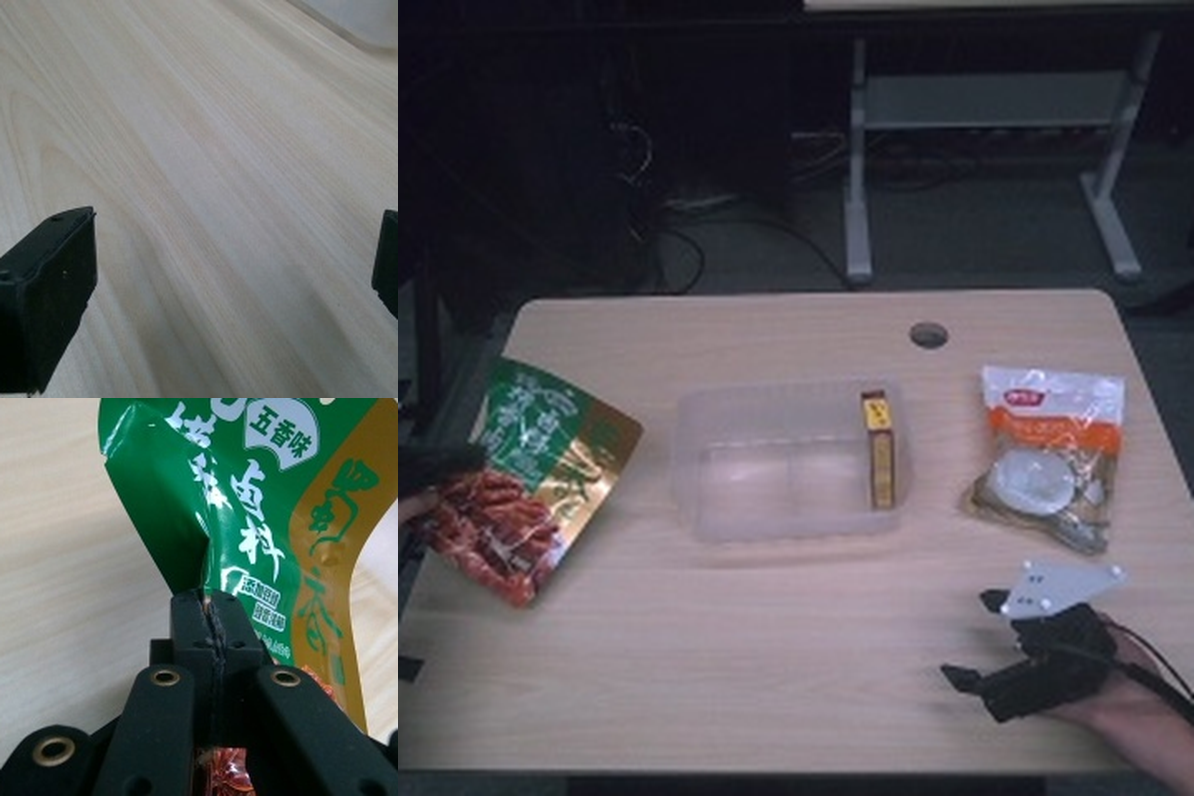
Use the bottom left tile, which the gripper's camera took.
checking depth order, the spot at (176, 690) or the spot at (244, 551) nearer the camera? the spot at (176, 690)
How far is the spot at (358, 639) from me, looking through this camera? ~24.8 cm
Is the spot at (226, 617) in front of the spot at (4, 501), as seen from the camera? yes
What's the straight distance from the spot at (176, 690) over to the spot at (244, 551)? ~8.5 cm
